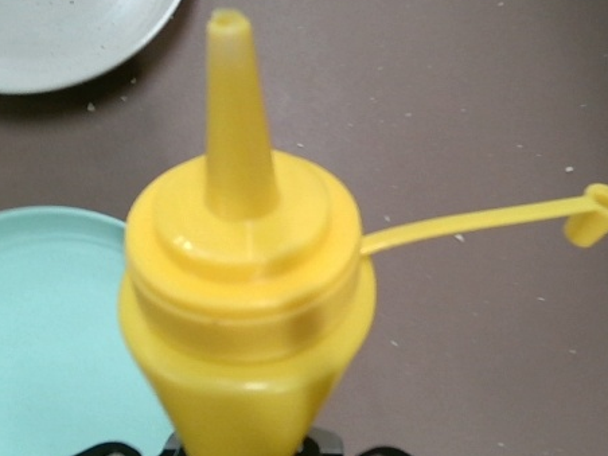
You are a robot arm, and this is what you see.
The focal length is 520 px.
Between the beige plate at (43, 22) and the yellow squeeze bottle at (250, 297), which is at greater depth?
Farther: the beige plate
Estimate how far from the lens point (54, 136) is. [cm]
30.1 centimeters or so.
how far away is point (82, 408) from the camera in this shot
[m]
Somewhere near 0.281 meters.
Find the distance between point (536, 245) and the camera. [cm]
Approximately 32.5 centimeters.
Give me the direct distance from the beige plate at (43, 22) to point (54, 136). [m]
It comes to 0.070 meters.
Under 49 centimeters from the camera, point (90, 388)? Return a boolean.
true
